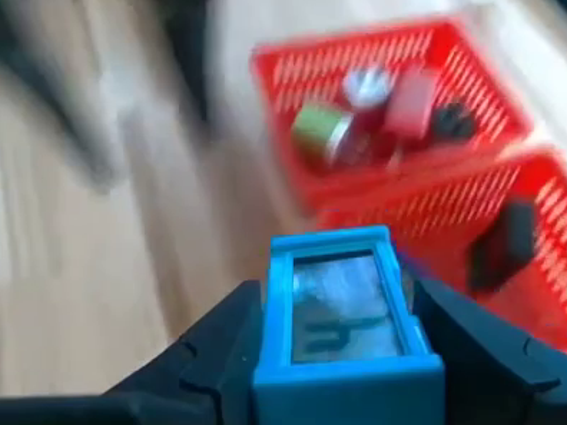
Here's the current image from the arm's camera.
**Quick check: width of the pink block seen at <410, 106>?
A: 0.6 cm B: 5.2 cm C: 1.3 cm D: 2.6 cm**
D

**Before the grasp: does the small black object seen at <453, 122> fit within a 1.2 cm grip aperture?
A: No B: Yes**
A

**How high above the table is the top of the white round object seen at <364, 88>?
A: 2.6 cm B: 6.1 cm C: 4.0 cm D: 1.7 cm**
C

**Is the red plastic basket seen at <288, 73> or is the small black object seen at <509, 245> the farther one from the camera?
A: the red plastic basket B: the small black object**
A

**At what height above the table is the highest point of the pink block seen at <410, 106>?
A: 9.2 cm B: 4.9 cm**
B

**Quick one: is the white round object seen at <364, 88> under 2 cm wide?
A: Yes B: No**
B

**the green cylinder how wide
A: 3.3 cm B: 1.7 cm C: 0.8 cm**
A

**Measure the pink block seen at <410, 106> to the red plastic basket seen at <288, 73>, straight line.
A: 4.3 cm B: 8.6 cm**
B

